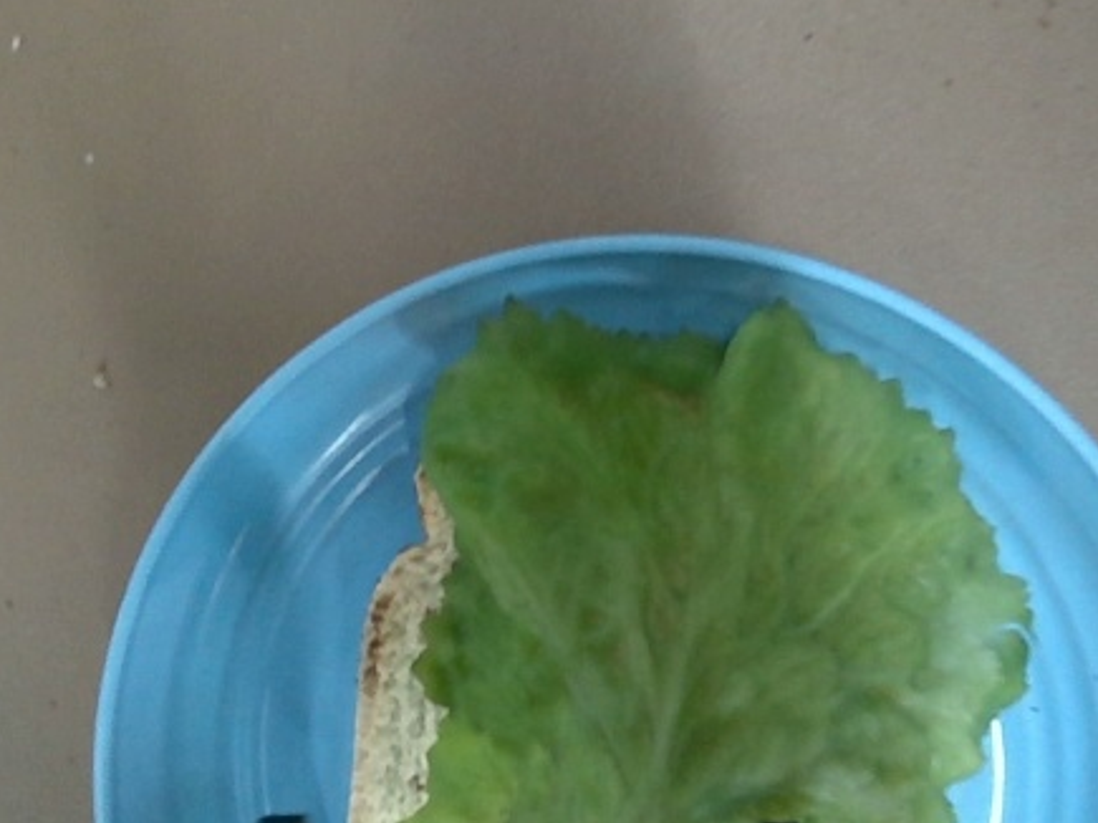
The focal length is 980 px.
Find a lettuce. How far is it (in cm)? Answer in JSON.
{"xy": [730, 614], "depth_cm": 15.0}
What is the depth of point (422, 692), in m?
0.17
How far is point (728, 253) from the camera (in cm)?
15.7
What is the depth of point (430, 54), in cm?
18.7
